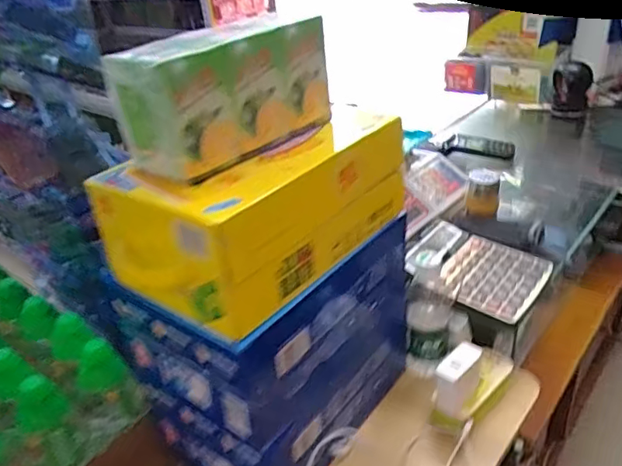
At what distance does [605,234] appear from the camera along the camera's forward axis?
153.8cm

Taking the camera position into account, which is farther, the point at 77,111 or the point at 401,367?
the point at 401,367

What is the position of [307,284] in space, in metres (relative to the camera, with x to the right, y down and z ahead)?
(-0.003, 0.049, 0.508)

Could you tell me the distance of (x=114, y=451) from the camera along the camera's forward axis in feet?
2.114

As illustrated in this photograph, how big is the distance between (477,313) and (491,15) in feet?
3.525

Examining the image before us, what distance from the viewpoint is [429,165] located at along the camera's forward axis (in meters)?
0.998

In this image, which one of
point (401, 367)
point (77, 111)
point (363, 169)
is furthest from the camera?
point (401, 367)

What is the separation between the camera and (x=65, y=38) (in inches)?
22.49

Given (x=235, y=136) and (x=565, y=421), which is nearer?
(x=235, y=136)

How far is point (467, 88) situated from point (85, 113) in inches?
46.13

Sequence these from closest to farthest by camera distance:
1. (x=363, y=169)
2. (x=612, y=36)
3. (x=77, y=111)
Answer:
(x=363, y=169), (x=77, y=111), (x=612, y=36)

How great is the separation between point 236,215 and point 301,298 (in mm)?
128

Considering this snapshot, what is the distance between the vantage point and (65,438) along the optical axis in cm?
59.5

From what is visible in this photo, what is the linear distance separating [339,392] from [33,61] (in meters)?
0.477

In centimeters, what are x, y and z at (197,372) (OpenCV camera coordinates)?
(-11.2, 13.9, 53.0)

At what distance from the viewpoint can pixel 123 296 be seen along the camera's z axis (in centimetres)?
54.6

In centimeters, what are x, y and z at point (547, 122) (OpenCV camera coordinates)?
(61.5, -28.6, 139.1)

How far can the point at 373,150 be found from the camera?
1.730ft

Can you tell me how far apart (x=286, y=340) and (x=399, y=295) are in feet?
0.715

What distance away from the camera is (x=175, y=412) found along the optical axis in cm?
62.3

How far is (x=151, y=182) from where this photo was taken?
1.585 feet

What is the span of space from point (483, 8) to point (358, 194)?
1.218 meters
